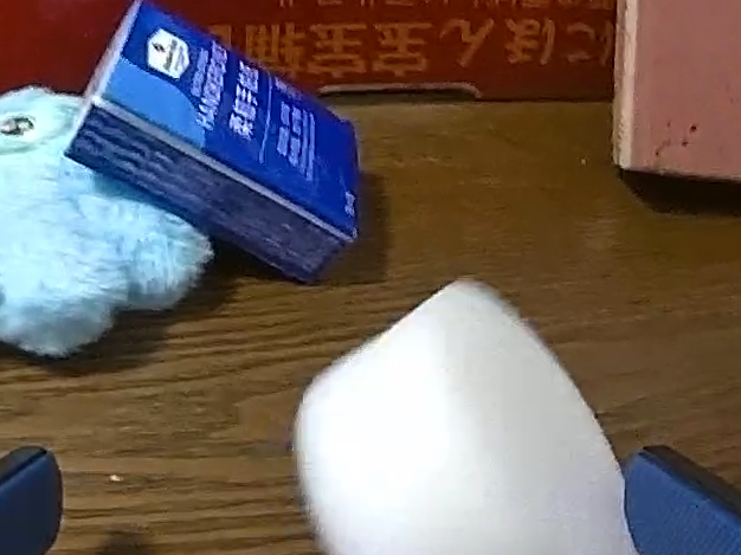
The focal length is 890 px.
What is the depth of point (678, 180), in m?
0.28
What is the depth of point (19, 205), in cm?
20.3
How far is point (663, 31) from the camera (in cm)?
25.5
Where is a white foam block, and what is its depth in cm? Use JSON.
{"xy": [461, 472], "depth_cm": 12.1}
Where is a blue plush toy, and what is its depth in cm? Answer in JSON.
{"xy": [20, 236], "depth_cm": 19.8}
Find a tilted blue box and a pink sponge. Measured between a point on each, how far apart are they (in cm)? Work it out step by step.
Tilted blue box: at (221, 141), depth ≈ 21.0 cm
Pink sponge: at (725, 28), depth ≈ 25.4 cm
Offset in the image plane ≈ 15.4 cm
Depth offset = 25.4 - 21.0 = 4.4 cm
Distance = √(offset in the image plane² + depth offset²) = √(15.4² + 4.4²) = 16.0 cm
